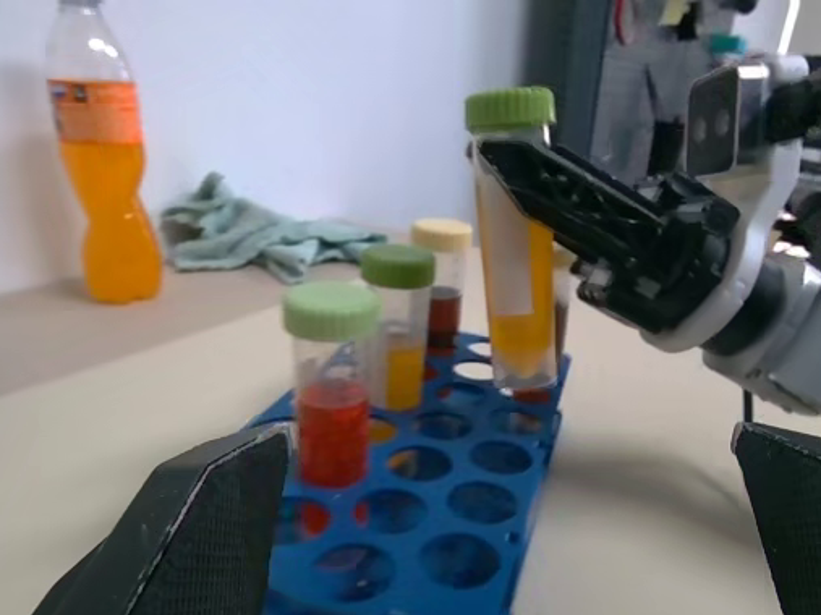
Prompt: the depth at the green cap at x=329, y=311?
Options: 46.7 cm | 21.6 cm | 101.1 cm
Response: 21.6 cm

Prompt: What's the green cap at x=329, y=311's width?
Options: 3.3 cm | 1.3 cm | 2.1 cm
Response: 3.3 cm

